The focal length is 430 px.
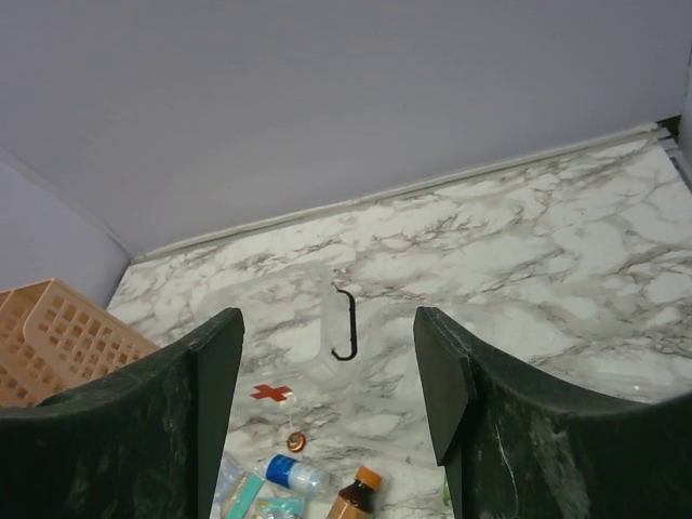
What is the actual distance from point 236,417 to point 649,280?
23.31 inches

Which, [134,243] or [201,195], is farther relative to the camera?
[134,243]

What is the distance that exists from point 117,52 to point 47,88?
16.8 centimetres

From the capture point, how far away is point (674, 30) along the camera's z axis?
0.57 metres

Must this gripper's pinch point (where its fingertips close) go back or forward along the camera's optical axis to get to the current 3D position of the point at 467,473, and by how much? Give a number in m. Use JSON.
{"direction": "back", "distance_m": 0.058}

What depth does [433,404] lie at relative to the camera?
12.3 centimetres

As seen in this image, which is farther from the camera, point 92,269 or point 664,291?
point 92,269

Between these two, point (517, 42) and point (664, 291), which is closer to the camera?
point (664, 291)

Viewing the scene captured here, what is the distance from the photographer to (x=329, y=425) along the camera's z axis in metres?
0.57

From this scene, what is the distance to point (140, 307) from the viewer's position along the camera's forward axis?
35.81 inches

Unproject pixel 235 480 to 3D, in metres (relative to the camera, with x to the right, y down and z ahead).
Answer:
(-0.151, 0.293, 0.565)

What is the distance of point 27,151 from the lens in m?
0.83

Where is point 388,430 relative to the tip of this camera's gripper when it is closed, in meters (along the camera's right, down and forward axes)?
(0.058, 0.195, 0.385)

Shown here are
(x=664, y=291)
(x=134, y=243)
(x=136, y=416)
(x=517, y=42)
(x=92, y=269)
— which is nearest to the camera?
(x=136, y=416)

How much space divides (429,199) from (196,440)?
2.302 feet

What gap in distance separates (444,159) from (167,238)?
664 mm

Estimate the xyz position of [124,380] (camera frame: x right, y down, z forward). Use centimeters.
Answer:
(-4.4, 2.3, 8.4)

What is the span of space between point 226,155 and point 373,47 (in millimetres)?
340

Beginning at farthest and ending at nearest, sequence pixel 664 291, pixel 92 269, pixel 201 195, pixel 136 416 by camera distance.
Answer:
pixel 92 269 > pixel 201 195 > pixel 664 291 > pixel 136 416

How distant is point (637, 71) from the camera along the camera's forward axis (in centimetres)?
61.6

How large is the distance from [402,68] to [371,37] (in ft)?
0.22

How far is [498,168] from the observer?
2.422 ft

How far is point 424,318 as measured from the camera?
0.13 m

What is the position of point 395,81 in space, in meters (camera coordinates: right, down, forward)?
(0.073, -0.280, 0.660)

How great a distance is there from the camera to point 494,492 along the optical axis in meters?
0.08

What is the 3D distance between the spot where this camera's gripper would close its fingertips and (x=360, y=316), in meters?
0.52

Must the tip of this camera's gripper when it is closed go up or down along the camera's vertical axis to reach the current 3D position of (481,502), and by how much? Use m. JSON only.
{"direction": "down", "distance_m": 0.031}
